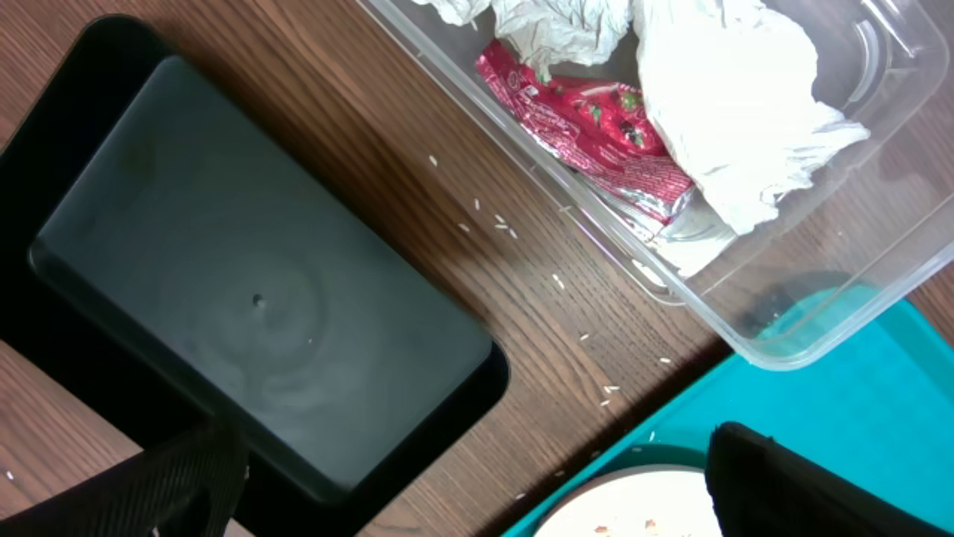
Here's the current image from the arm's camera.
Prompt: Left or right: which way must the jaws travel to line up with the teal tray at (856, 410)?
Response: Right.

Prompt: Work out where to send the fingers, relative to themselves, to reach the red wrapper at (582, 114).
Response: Right 51 mm; up 37 mm; forward 173 mm.

Prompt: Quick one: is the black tray at (146, 394) leftward of the tool tip?
Response: Yes.

Prompt: What depth would a depth sensor at the camera report for the black tray at (146, 394)?
Response: Approx. 299 mm.

Prompt: Along the approach vector, what's the offset from the TCP to the teal tray at (856, 410)?
Response: Approx. 153 mm.

